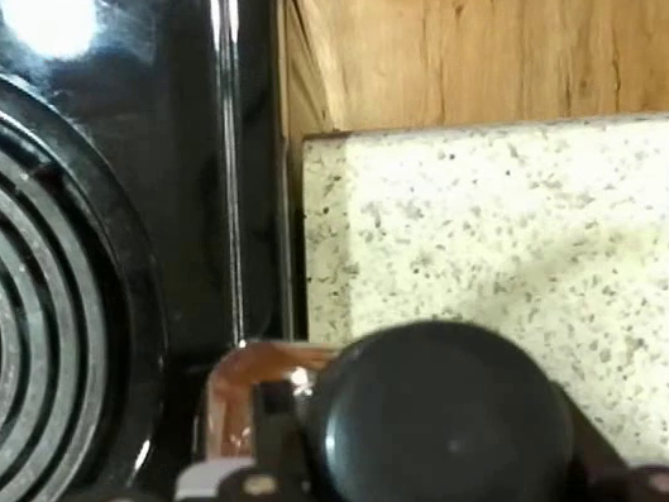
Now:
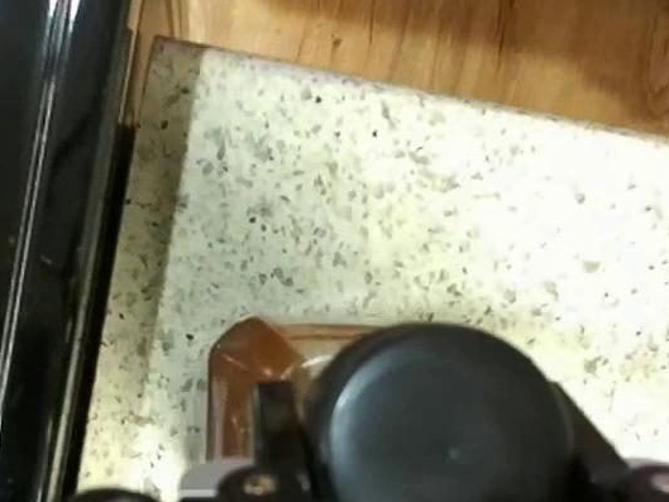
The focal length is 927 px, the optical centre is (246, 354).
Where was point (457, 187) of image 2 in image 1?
[592, 201]
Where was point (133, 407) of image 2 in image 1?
hidden
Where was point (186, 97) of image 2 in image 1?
[339, 183]
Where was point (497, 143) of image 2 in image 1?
[622, 153]
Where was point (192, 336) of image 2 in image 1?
hidden
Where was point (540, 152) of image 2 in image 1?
[664, 151]
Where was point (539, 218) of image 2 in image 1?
out of view
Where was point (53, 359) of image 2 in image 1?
hidden
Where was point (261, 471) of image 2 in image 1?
on the gripper
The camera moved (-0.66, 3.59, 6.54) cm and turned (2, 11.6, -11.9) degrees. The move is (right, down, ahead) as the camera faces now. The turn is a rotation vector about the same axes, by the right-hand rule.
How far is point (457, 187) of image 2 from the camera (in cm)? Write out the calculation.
Match in image 1: (592, 201)
Lens distortion: small
Corrected for the turn = (592, 201) rotated by (-2, -11.6, 11.9) degrees = (410, 293)
Disparity in y = 293 - 187 = 106 px
Pixels from centre = 293 - 354 = -61 px
Depth = (focal length * move down - pixels from centre * move ahead) / disparity = (927 * 3.59 - (-61) * 6.54) / 106 = (3327.93 - (-398.94)) / 106 = 3726.87 / 106 = 35.2 cm
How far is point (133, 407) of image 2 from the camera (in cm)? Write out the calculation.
Match in image 1: hidden, so can't triangulate
Estimated depth: about 35.2 cm
